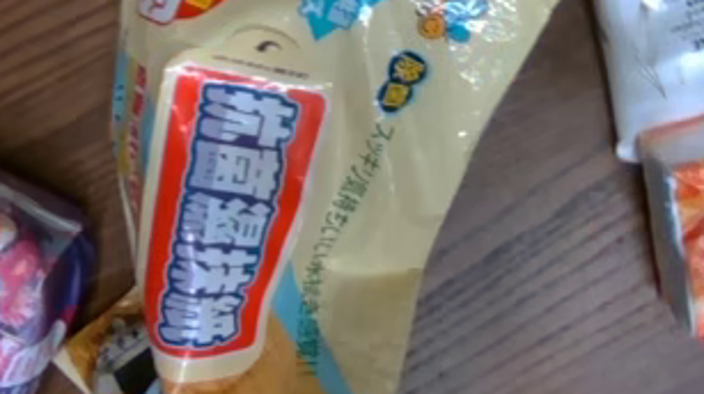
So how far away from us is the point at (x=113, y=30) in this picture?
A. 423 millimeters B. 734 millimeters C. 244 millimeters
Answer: C. 244 millimeters
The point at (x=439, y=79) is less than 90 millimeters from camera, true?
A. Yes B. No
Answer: B. No
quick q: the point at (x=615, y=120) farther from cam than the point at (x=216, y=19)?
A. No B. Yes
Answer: B. Yes
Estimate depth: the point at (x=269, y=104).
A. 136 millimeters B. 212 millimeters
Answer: B. 212 millimeters
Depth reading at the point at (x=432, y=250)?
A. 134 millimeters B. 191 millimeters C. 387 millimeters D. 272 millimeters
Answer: D. 272 millimeters
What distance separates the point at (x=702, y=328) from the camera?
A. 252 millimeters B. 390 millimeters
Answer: A. 252 millimeters
